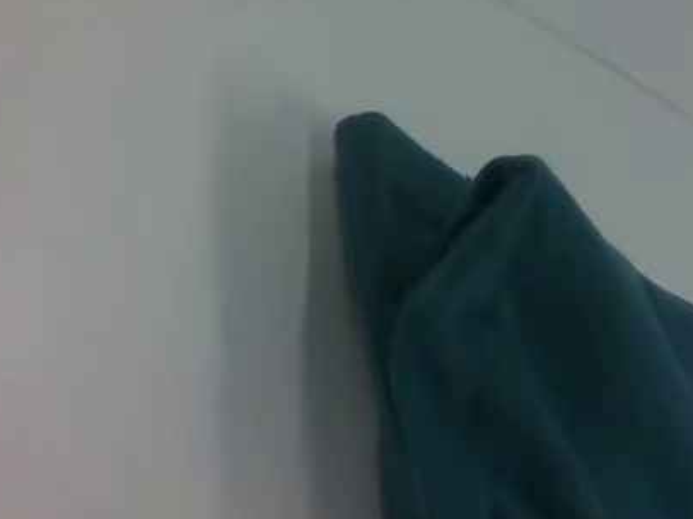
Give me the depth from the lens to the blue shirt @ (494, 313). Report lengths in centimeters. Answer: 25.1 cm.
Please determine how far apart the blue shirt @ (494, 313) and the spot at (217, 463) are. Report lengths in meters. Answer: 0.081 m.
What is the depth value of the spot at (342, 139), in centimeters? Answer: 25.8 cm.
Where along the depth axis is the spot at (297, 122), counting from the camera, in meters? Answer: 0.264 m.
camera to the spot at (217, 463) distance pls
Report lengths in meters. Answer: 0.205 m.
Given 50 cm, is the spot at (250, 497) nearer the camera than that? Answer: Yes.
